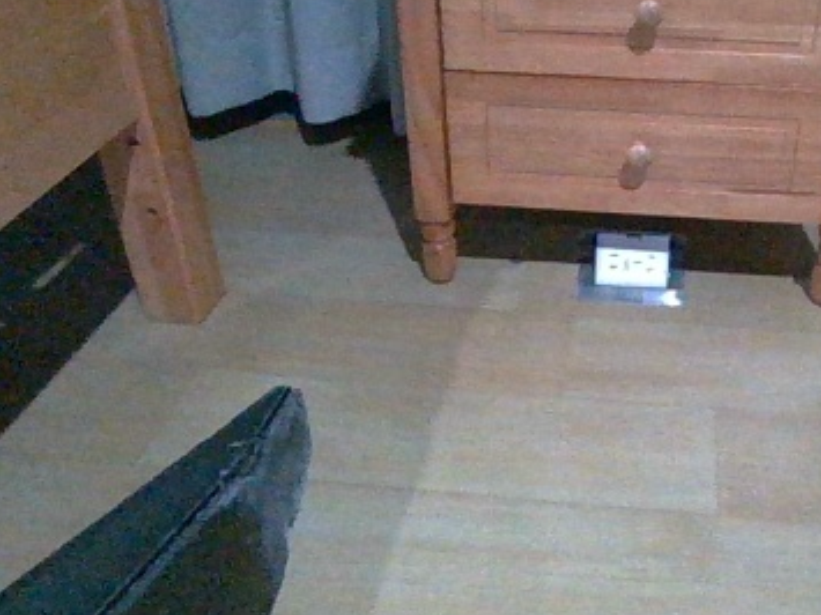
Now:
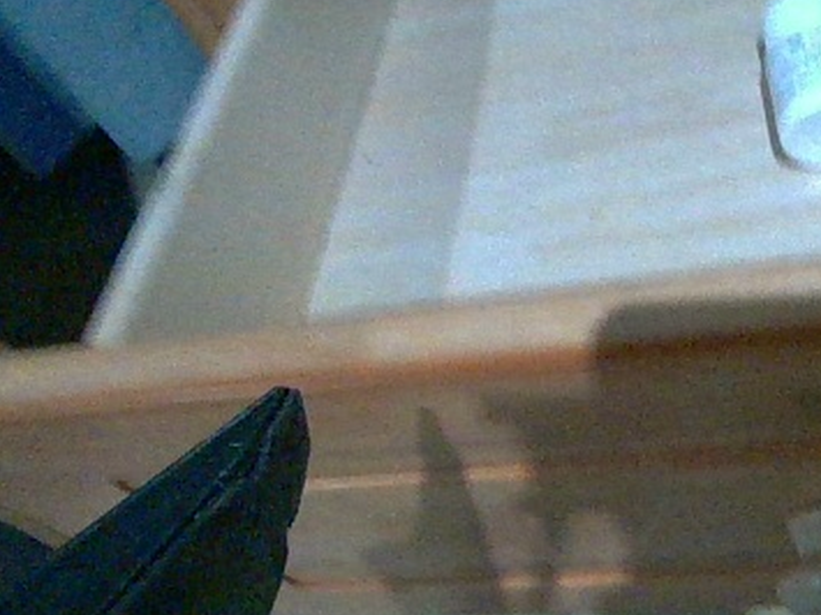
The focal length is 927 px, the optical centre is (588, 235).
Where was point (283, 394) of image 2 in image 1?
on the gripper
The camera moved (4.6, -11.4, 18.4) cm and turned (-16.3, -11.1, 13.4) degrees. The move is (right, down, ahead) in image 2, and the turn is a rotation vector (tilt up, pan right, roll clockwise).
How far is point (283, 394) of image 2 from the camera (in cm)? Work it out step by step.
Match in image 1: it moves with the camera, so can't triangulate
Depth by eye: about 9.6 cm
